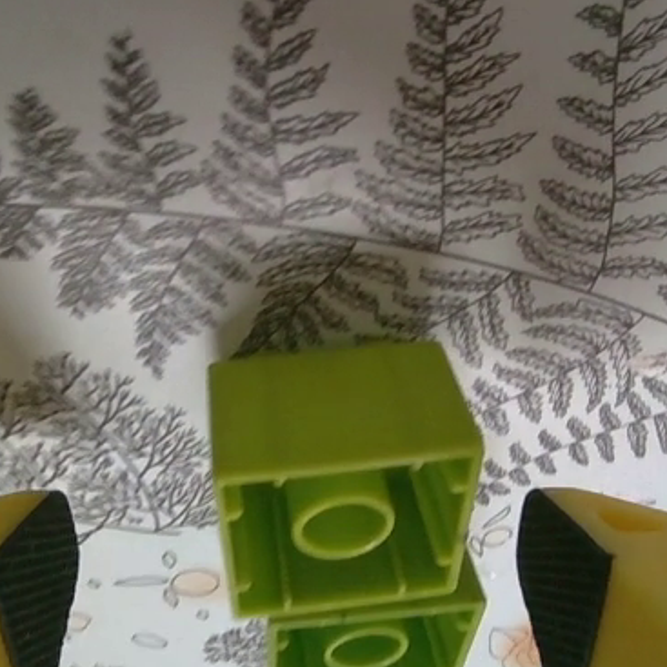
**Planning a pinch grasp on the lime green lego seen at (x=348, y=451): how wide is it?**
I'd estimate 3.1 centimeters.

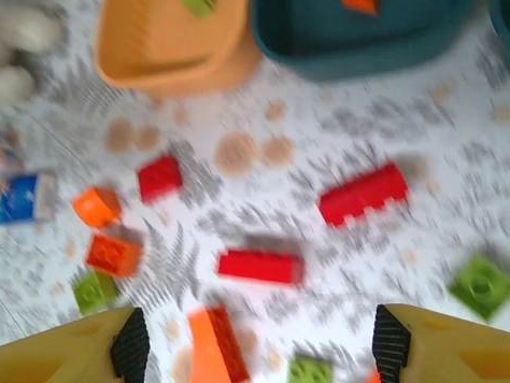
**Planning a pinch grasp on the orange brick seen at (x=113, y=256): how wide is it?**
I'd estimate 3.3 centimeters.

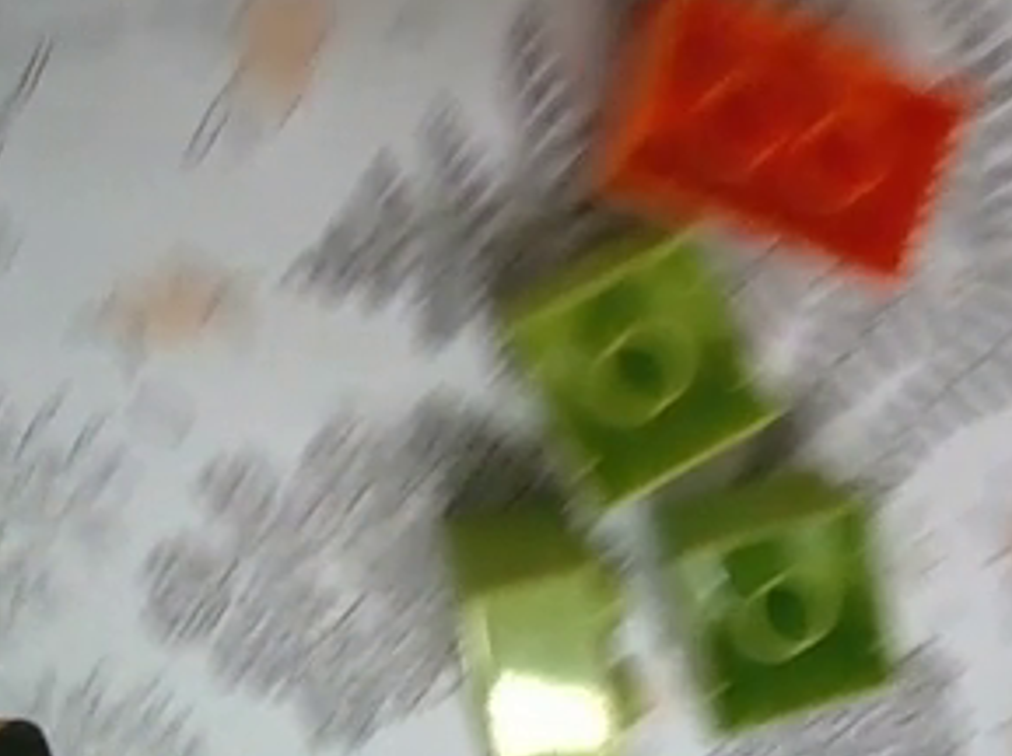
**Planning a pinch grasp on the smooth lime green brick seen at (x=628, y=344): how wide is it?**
I'd estimate 2.9 centimeters.

